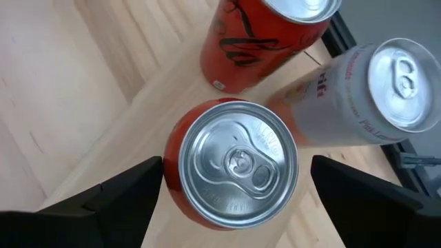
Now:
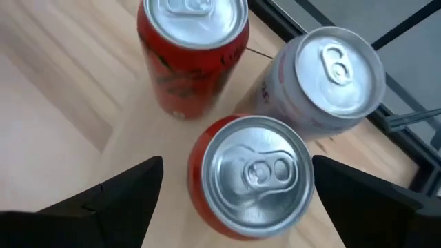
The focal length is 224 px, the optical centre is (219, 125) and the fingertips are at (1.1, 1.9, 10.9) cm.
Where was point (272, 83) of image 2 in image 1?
[335, 76]
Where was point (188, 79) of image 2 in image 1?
[260, 47]
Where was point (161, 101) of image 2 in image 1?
[206, 66]
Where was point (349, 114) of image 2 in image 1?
[402, 127]
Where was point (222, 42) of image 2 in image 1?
[310, 21]
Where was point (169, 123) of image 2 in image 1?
[204, 91]
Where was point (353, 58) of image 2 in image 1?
[420, 77]
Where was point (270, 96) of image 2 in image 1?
[328, 90]
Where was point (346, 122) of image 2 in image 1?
[397, 134]
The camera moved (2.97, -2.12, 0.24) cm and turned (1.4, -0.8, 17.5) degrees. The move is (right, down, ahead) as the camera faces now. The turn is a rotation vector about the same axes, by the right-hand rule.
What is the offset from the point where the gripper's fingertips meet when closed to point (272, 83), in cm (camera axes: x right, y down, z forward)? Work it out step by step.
In image 1: (335, 76)
Lens distortion: small
With the camera's turn undone = (335, 76) rotated by (-1.4, 0.8, -17.5) degrees = (319, 48)
Parallax in x = 319 − 272 = 47 px
Pixels from centre = 319 − 219 = 100 px
Depth = (focal length × move right − pixels from centre × move ahead) ÷ parallax = (224 × 2.97 − 100 × 0.24) ÷ 47 = (665.28 − 24) ÷ 47 = 641.28 ÷ 47 = 13.6 cm
Right of the camera = (x − centre x) × depth ÷ focal length = (272 − 219) × 13.6 ÷ 224 = 3.2 cm
Down from the camera = (y − centre y) × depth ÷ focal length = (83 − 125) × 13.6 ÷ 224 = -2.5 cm
From the fingertips = (right, down, depth) − fingertips = (3.2, -2.5, 13.6) − (1.1, 1.9, 10.9) = (2.1, -4.4, 2.7) cm
Between the fingers? no
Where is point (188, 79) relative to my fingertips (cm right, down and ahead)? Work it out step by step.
In image 1: (260, 47)
Lens distortion: small
With the camera's turn undone = (260, 47) rotated by (-1.4, 0.8, -17.5) degrees = (238, 44)
Parallax in x = 238 − 188 = 50 px
Pixels from centre = 238 − 219 = 19 px
Depth = (focal length × move right − pixels from centre × move ahead) ÷ parallax = (224 × 2.97 − 19 × 0.24) ÷ 50 = (665.28 − 4.56) ÷ 50 = 660.72 ÷ 50 = 13.2 cm
Right of the camera = (x − centre x) × depth ÷ focal length = (188 − 219) × 13.2 ÷ 224 = -1.8 cm
Down from the camera = (y − centre y) × depth ÷ focal length = (79 − 125) × 13.2 ÷ 224 = -2.7 cm
From the fingertips = (right, down, depth) − fingertips = (-1.8, -2.7, 13.2) − (1.1, 1.9, 10.9) = (-2.9, -4.6, 2.3) cm
Between the fingers? no
